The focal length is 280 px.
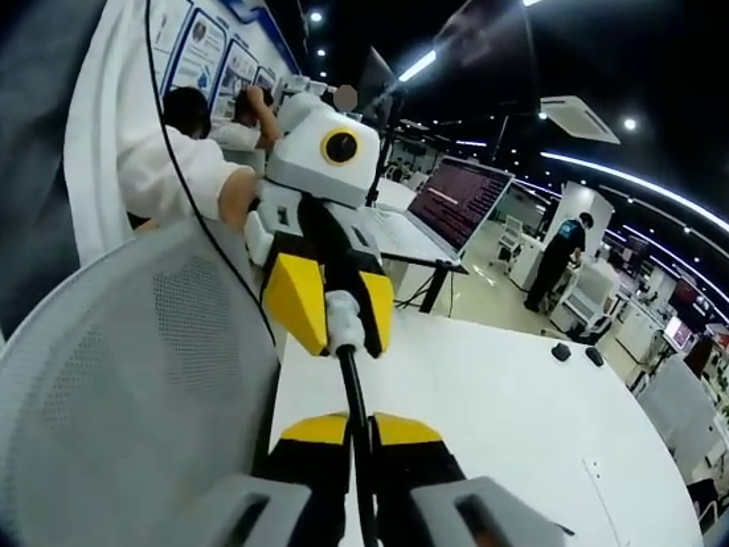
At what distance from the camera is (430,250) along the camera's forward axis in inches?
25.05

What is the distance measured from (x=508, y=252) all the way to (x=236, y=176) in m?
4.541

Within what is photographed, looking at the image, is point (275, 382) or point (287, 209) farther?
point (275, 382)

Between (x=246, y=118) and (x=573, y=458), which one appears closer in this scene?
(x=573, y=458)

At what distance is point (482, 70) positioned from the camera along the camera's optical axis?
51.0 centimetres

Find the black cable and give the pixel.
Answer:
(349, 392)

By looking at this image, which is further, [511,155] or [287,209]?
[511,155]

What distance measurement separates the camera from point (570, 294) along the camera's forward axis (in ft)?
7.271

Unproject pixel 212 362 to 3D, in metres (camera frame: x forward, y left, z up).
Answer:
(0.248, 0.158, -0.089)

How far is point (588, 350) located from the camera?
2.542ft

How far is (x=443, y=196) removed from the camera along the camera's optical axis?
0.733 meters

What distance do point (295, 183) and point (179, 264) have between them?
13.9cm

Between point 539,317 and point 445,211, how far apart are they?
9.984 ft

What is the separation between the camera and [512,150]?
15.545 feet

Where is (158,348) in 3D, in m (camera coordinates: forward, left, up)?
(0.181, 0.173, -0.060)

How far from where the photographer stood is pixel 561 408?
1.536 feet

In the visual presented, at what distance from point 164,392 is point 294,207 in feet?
0.614

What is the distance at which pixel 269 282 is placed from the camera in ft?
0.455
